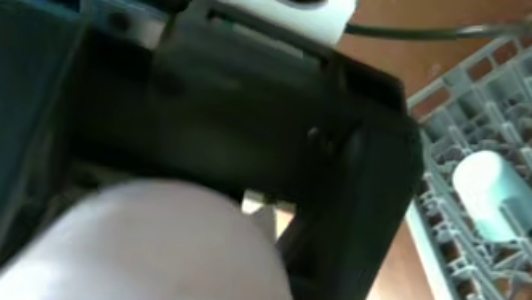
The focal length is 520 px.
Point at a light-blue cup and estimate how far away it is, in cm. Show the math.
Pixel: (492, 194)
Endpoints: (469, 214), (519, 176)
Size in the image = √((519 − 469)² + (214 − 176)²) = 63 px
Real size ≈ 6.5 cm
Depth = focal length × real size / size in the image = 520 × 6.5 / 63 = 53.7 cm
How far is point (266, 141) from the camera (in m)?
0.125
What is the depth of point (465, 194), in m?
0.554
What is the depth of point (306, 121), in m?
0.123
